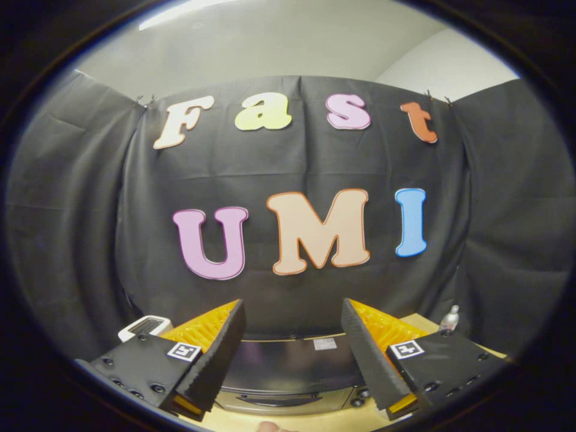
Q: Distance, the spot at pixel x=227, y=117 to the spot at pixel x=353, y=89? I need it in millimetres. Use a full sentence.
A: In the real scene, the spot at pixel x=227, y=117 and the spot at pixel x=353, y=89 are separated by 625 mm, point to point.
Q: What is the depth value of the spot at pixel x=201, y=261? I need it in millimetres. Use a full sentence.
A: From where the picture was taken, the spot at pixel x=201, y=261 is about 631 mm away.
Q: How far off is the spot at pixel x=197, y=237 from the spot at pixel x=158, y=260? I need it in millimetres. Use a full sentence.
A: The 3D distance between the spot at pixel x=158, y=260 and the spot at pixel x=197, y=237 comes to 223 mm.
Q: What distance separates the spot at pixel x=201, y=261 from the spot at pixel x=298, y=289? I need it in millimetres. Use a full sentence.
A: Going straight from the spot at pixel x=201, y=261 to the spot at pixel x=298, y=289 covers 358 mm.
